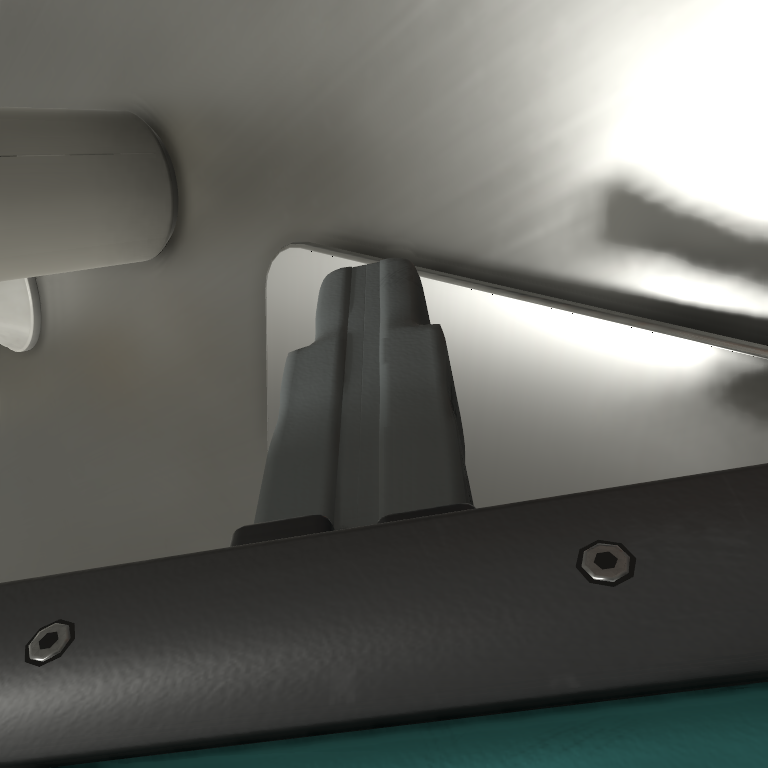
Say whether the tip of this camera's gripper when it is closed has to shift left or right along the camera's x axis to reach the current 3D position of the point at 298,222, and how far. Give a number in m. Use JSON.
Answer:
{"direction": "left", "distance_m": 0.031}

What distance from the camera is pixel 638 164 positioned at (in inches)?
7.18

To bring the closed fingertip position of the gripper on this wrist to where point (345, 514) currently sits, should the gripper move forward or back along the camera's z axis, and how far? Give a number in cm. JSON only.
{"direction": "back", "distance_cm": 6.3}

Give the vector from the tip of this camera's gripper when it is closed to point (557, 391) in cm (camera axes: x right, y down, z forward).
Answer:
(5.0, 1.9, 4.3)

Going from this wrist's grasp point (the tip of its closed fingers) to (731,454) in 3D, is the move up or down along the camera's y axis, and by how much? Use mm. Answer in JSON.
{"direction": "down", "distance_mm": 34}

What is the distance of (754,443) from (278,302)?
6.53 inches

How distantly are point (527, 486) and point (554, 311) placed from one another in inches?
2.13

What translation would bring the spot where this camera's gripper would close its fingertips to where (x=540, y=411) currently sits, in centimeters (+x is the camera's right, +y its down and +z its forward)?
(4.6, 2.5, 4.8)

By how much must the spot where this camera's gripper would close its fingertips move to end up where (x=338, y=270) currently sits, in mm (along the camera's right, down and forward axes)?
(-8, -6, -7)

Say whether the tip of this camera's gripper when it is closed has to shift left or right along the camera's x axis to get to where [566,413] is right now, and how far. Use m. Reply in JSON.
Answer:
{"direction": "right", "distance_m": 0.052}

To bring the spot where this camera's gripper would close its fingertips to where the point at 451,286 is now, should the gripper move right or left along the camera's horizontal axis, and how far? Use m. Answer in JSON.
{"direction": "right", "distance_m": 0.022}

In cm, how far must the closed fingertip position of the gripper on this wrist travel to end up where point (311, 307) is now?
10.3

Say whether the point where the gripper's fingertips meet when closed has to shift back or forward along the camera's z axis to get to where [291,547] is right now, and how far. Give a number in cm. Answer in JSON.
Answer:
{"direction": "back", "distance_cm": 8.4}

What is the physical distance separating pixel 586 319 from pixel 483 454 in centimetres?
5.6

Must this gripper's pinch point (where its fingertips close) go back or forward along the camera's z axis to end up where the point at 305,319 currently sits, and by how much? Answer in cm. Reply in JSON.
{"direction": "forward", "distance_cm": 10.3}

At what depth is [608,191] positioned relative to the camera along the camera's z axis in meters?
0.189

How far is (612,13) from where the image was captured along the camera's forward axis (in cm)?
17.7

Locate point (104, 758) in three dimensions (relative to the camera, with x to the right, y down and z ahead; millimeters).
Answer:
(-22, 30, 56)

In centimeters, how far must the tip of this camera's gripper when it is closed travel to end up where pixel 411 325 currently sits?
3.2

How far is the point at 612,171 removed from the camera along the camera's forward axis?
18.7cm
